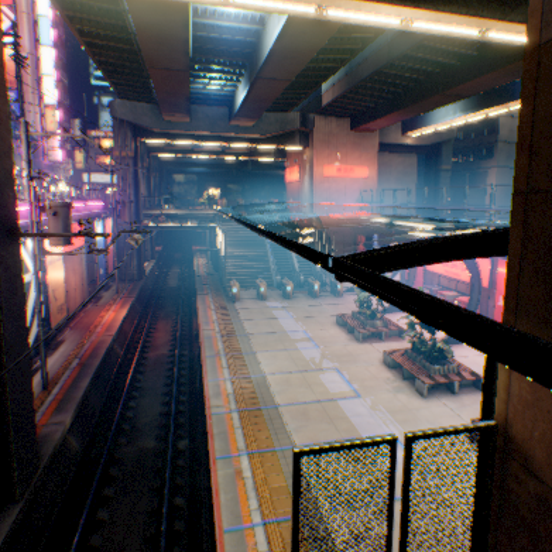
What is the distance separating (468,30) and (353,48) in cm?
1195

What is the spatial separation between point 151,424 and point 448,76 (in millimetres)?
24013

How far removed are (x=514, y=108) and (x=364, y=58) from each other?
1059 cm

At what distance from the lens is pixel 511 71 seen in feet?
69.2

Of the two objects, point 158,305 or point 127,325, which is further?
point 158,305

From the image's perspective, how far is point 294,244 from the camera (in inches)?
332

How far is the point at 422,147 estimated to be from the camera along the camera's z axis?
45485mm

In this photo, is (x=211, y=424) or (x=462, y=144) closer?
(x=211, y=424)

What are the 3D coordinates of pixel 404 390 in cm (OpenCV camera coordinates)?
(518, 455, 1755)

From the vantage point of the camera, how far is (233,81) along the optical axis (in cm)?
3094

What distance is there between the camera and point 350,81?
104 feet

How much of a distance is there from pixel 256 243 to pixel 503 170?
3275 centimetres

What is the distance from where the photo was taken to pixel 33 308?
1941 centimetres

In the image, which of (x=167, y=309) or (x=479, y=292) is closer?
(x=479, y=292)

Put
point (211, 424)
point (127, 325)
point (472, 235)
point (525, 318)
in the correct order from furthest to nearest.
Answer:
point (127, 325), point (211, 424), point (472, 235), point (525, 318)

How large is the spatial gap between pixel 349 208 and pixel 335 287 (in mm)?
14891

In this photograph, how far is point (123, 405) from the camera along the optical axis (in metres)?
19.4

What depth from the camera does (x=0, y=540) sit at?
1059cm

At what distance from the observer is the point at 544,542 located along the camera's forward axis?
4501mm

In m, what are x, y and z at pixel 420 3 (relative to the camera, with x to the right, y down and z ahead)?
(3.83, -7.18, 11.50)

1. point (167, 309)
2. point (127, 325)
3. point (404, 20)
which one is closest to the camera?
point (404, 20)

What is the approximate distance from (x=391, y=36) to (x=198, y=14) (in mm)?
11230

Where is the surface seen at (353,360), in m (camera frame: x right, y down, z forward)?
(3.74, 3.98, 20.96)
